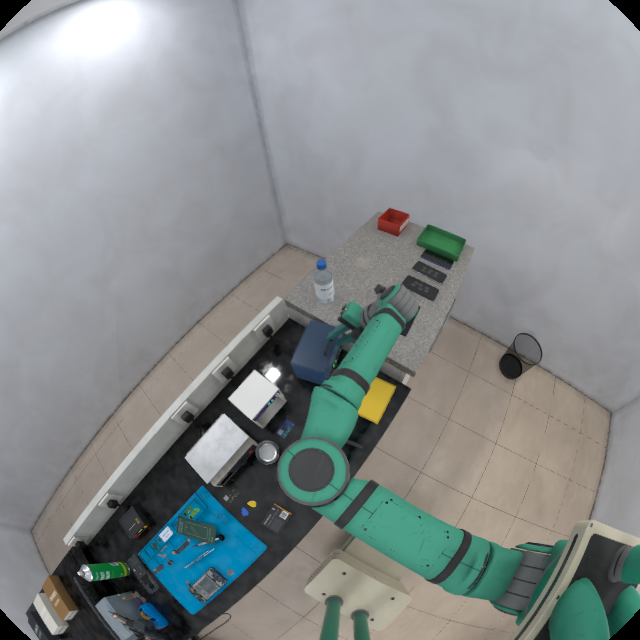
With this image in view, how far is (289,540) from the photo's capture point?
580 millimetres

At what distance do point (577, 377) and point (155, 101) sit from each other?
3.54 meters

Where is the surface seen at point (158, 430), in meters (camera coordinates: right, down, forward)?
(-0.539, 0.369, 0.697)

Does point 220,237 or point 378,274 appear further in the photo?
point 220,237

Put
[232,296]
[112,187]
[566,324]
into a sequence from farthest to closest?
[232,296] > [566,324] > [112,187]

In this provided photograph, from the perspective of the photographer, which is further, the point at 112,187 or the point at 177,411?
the point at 112,187

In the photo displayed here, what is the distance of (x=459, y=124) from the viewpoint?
91.5 cm

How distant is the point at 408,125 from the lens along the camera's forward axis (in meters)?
1.09

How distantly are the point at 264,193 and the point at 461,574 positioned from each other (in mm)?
2494

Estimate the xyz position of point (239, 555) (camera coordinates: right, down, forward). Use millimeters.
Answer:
(-251, 733, 545)

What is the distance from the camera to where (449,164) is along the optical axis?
1.12 metres

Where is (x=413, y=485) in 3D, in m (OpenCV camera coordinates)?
(0.557, 0.986, 1.262)

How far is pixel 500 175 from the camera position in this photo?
3.180 ft

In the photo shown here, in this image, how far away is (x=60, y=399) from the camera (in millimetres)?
1175

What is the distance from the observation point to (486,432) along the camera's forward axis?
1371mm

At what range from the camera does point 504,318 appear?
1562 millimetres

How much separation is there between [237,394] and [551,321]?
6.273ft

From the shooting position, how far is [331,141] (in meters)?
1.46

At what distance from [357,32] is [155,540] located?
8.047ft

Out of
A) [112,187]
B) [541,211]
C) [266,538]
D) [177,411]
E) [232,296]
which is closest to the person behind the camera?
[266,538]

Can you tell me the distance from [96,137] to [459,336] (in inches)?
109.96

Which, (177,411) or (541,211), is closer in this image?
(177,411)

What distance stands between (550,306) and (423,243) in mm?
1049
